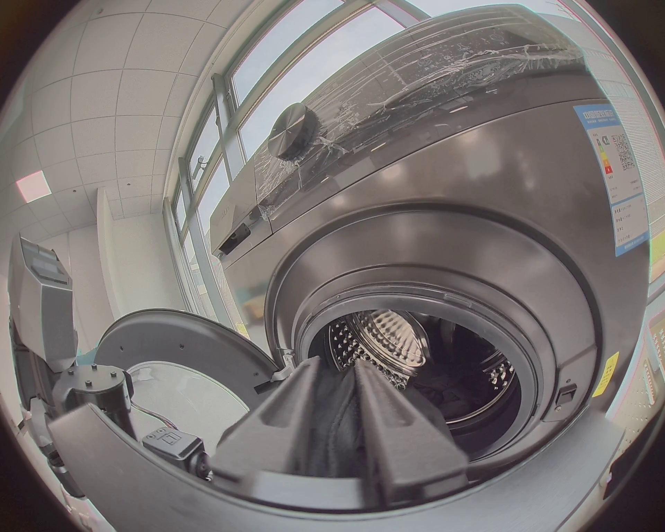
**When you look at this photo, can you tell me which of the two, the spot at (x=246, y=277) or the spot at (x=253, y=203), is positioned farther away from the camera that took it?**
the spot at (x=246, y=277)

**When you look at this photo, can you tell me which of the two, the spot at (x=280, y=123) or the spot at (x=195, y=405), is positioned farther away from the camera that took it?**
the spot at (x=195, y=405)

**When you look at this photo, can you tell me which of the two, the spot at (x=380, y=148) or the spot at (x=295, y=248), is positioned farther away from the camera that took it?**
the spot at (x=295, y=248)

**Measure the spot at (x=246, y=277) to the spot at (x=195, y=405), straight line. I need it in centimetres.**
22.4 cm

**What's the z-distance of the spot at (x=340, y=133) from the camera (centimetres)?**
12.5 cm

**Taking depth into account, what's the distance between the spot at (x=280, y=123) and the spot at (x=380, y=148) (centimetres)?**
11.5 cm

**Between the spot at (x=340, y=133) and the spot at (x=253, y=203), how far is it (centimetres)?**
13.5 cm

